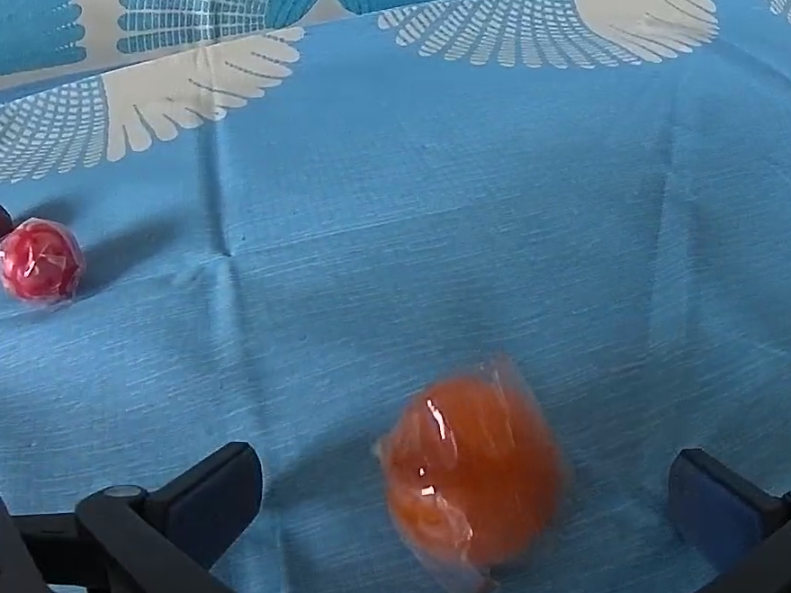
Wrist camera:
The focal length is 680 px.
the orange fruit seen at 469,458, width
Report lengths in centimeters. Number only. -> 3.2
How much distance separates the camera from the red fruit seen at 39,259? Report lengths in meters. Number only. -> 0.197
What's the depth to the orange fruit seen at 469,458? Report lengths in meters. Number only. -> 0.116
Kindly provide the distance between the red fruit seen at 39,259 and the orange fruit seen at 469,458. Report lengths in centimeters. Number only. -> 17.2
